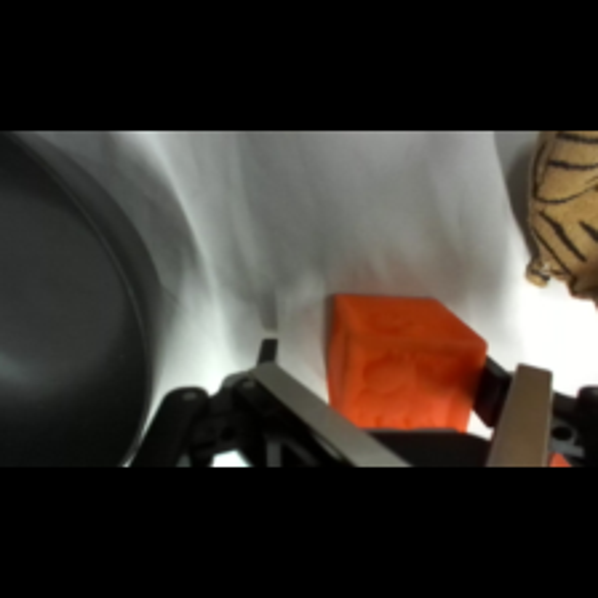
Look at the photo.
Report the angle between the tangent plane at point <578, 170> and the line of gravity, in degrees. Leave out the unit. 45
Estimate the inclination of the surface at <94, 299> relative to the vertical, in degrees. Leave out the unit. 89
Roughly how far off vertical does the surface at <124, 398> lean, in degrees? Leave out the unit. 28
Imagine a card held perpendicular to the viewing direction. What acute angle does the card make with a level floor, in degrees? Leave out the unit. 17
